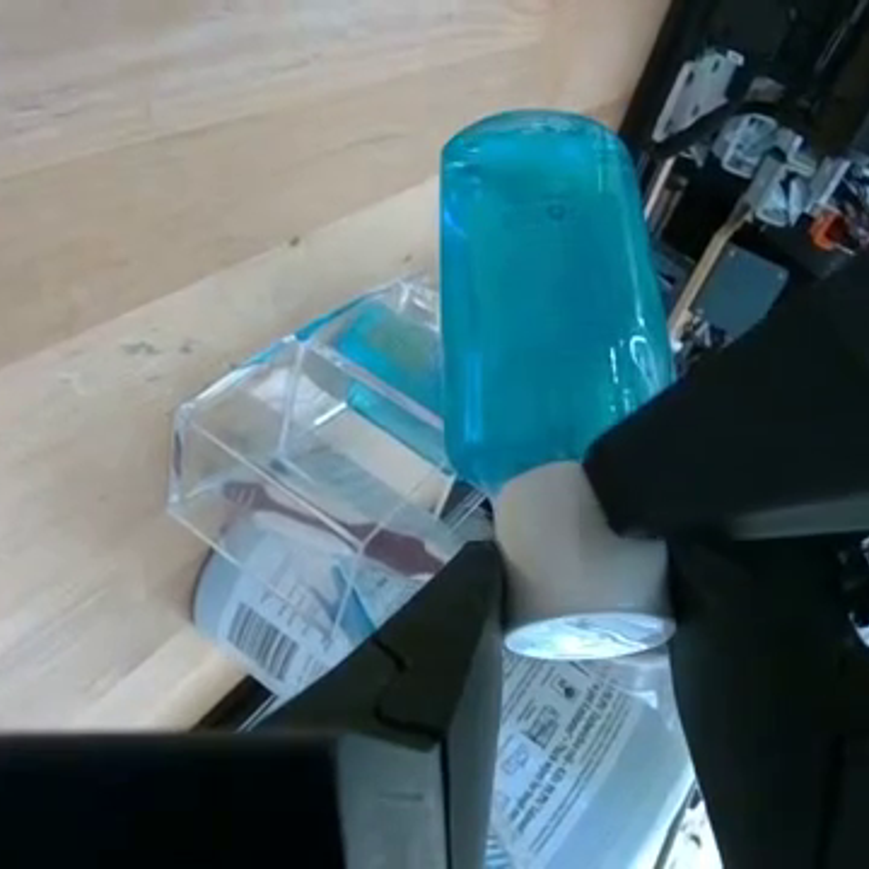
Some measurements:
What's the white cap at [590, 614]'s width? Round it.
A gripper closing on the white cap at [590, 614] needs an opening of about 2 centimetres.

